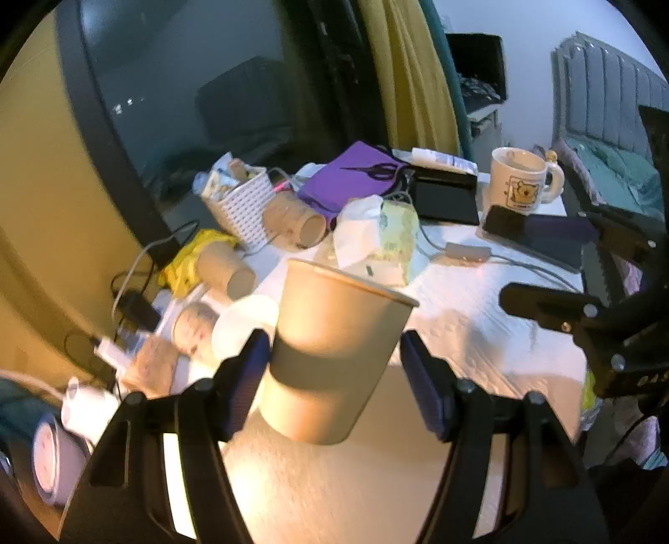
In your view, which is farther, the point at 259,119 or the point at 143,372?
the point at 259,119

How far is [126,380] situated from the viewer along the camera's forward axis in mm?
207

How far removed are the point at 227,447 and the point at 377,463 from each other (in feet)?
0.50

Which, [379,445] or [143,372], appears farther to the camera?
[143,372]

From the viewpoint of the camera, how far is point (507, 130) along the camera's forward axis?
50.23 inches

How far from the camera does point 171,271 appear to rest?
349 millimetres

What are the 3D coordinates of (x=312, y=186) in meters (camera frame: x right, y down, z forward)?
(-0.037, -0.151, 0.443)

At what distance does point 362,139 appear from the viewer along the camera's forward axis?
3.028 feet

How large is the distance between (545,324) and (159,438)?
171mm

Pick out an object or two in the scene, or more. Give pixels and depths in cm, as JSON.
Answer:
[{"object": "white basket", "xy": [245, 205], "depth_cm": 37.7}, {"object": "bench", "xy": [460, 335], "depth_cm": 23.3}, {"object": "plain tan paper cup", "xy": [335, 355], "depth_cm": 10.5}, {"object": "bear mug", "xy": [521, 182], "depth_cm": 27.6}, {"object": "tissue pack", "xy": [376, 234], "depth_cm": 28.3}, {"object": "purple folder", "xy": [351, 180], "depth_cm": 43.8}]

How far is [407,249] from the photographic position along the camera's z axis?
0.922ft

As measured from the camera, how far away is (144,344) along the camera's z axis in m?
0.26

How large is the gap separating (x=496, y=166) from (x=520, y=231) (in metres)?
0.10

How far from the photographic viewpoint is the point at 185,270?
347 millimetres

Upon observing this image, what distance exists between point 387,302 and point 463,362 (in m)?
0.17

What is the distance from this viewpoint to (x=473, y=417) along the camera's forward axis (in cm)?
5.9

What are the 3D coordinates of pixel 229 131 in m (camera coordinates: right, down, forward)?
(-0.259, -0.349, 0.536)

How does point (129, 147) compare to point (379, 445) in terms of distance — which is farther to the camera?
point (129, 147)
